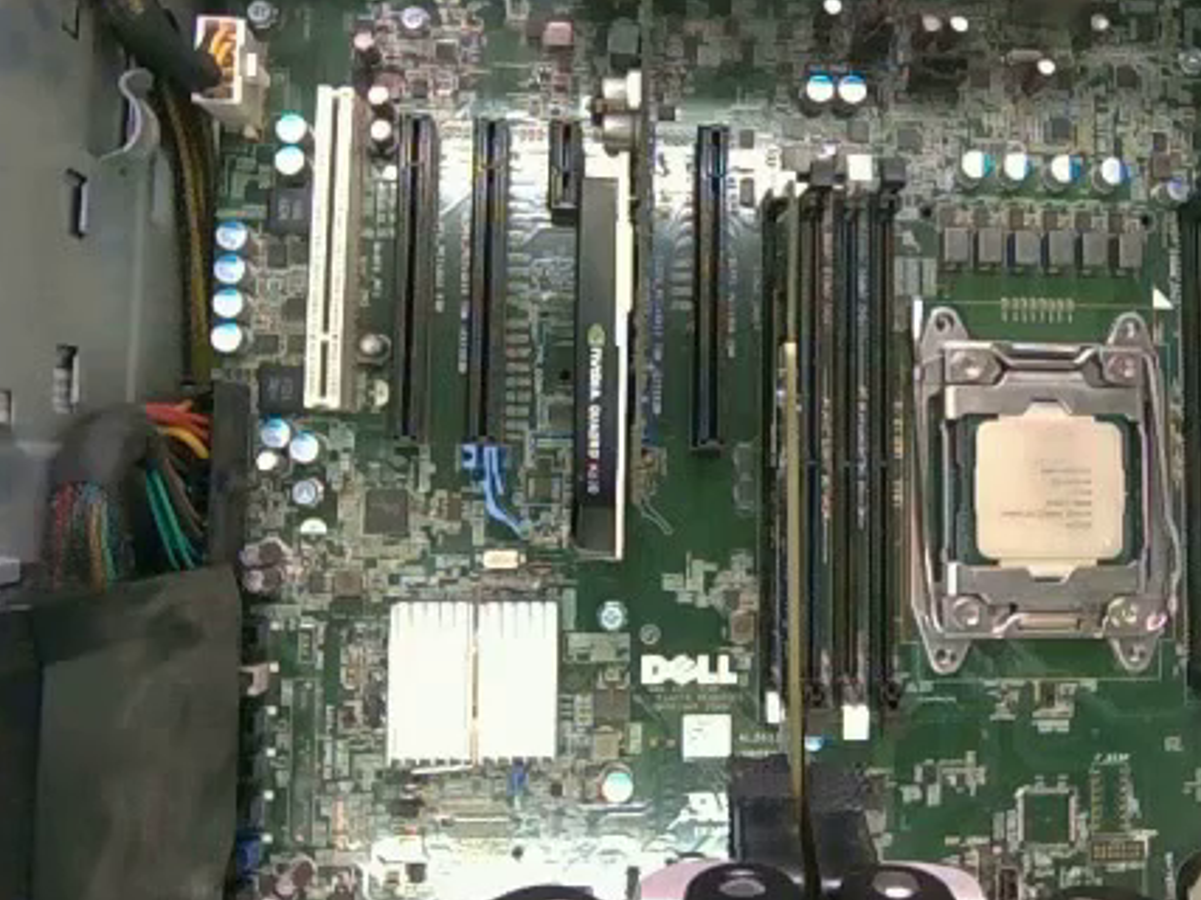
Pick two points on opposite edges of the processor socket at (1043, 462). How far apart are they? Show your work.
Physical size ≈ 8.2 cm
Endpoints: (1043, 344), (1043, 634)
Size in pixels = 634 - 344 = 290 px
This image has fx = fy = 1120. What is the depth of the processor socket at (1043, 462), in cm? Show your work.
Distance = focal length × physical size / size in pixels = 1120 × 8.2 / 290 = 31.7 cm
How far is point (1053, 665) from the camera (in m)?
0.32
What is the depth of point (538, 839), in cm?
29.8
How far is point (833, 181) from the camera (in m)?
0.30
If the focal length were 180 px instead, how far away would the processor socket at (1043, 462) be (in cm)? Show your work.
Distance = focal length × physical size / size in pixels = 180 × 8.2 / 290 = 5.1 cm
